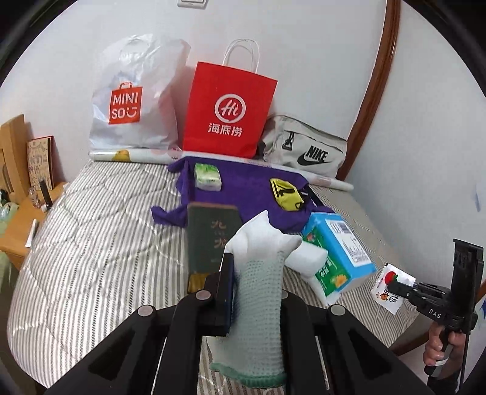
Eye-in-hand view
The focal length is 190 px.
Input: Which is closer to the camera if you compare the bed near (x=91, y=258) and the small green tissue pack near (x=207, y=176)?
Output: Closer: the bed
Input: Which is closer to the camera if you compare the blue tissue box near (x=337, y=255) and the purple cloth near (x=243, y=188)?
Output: Closer: the blue tissue box
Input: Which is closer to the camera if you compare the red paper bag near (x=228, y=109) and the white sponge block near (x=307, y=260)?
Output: Closer: the white sponge block
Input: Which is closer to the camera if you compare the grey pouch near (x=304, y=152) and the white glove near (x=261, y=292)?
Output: Closer: the white glove
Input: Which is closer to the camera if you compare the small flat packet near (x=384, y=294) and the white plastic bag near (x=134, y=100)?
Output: Closer: the small flat packet
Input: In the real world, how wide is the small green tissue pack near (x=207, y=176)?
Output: My estimate is 5.9 cm.
